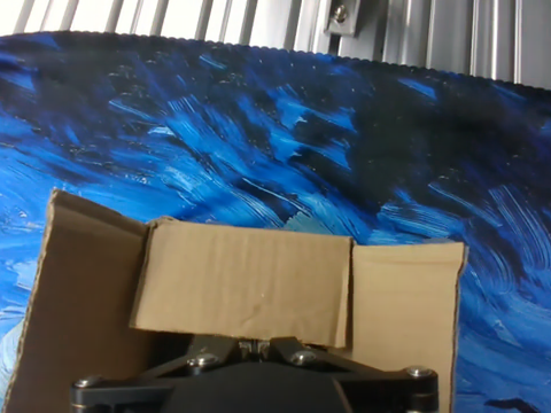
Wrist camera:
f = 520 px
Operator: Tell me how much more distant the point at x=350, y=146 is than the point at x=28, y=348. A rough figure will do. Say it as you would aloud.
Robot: Twenty-two centimetres.
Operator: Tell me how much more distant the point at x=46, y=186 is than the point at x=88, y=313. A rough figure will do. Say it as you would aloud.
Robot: Seventeen centimetres.
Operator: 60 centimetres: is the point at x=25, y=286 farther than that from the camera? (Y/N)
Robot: N.
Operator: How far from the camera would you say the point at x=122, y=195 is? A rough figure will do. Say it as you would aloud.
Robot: Forty centimetres.
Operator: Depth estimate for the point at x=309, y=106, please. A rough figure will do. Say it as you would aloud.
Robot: Forty-three centimetres.
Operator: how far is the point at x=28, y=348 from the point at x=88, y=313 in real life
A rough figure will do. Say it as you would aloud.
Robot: Three centimetres.
